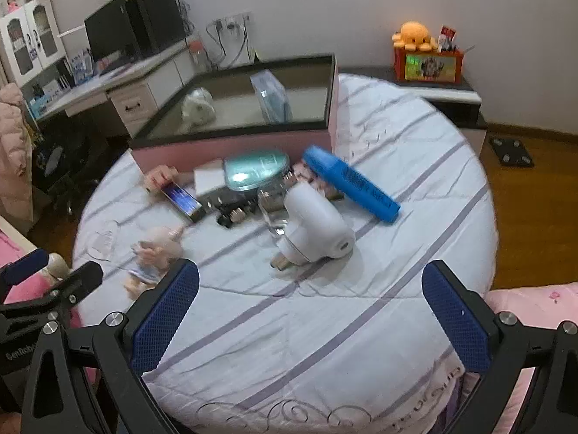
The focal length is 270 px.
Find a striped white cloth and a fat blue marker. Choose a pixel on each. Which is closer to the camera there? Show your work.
Striped white cloth: pixel (336, 352), depth ~ 15.8 cm
Fat blue marker: pixel (324, 164), depth ~ 24.7 cm
Compare the depths: 15.8 < 24.7
Answer: striped white cloth
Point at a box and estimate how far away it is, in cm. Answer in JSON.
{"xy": [413, 66], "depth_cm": 108.9}
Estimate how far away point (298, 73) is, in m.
0.454
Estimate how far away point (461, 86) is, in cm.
107.0
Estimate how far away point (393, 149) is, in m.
0.305
